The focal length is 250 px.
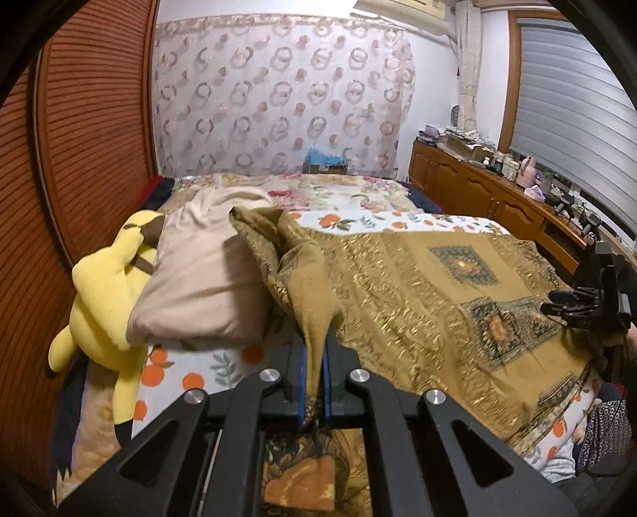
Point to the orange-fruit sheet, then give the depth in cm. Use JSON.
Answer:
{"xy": [186, 377], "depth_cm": 17.8}

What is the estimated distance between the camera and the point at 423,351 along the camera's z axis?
19.1 centimetres

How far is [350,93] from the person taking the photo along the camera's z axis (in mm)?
1724

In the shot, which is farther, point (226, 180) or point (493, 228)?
point (226, 180)

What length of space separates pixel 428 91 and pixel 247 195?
2421 mm

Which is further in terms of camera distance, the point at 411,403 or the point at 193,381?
the point at 193,381

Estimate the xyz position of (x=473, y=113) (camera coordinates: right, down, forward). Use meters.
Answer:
(1.432, -1.370, 1.564)

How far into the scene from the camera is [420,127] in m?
1.99

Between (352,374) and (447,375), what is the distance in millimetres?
157

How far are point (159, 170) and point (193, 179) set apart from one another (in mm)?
997

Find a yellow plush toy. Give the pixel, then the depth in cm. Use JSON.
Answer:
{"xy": [107, 294], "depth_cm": 30.1}

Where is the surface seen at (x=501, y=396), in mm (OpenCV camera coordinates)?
(172, 122, 152)

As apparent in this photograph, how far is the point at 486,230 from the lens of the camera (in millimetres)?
455

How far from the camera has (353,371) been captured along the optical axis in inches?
3.10

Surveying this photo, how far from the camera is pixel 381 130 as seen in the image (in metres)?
1.95

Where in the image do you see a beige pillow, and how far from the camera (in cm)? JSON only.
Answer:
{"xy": [207, 274], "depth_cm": 23.7}

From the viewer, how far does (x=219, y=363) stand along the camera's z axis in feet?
0.64

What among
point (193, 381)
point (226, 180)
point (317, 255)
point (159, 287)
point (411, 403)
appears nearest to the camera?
point (411, 403)

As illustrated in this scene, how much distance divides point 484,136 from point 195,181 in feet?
7.45

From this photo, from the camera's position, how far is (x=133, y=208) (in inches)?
32.23
